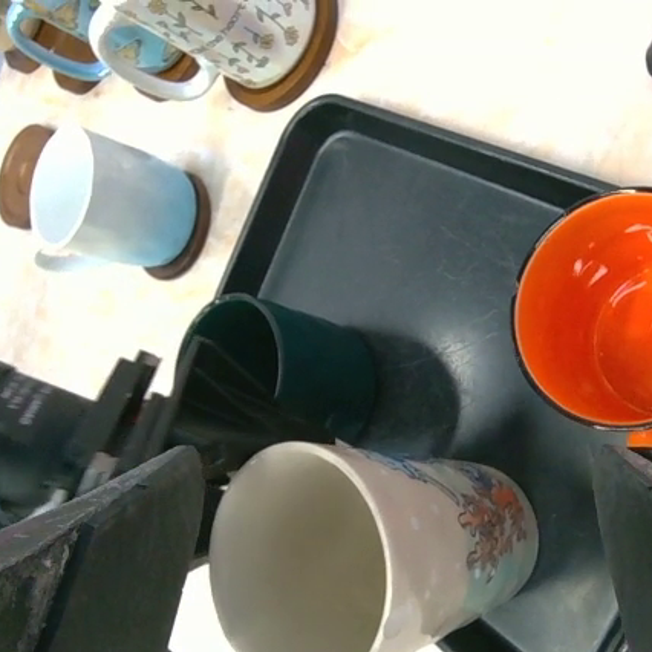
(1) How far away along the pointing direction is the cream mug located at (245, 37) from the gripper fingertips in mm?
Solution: about 361 mm
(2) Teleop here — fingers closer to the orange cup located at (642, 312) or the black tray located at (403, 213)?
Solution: the orange cup
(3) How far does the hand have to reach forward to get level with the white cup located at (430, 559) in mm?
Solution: about 22 mm
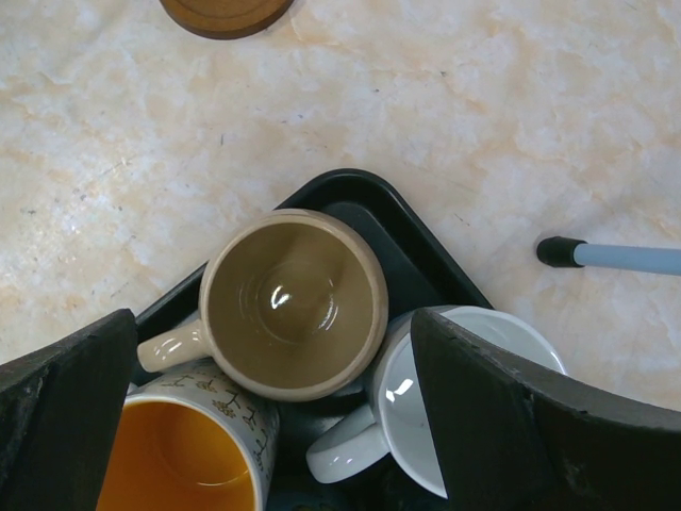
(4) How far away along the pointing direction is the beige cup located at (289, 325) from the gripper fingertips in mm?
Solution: about 77 mm
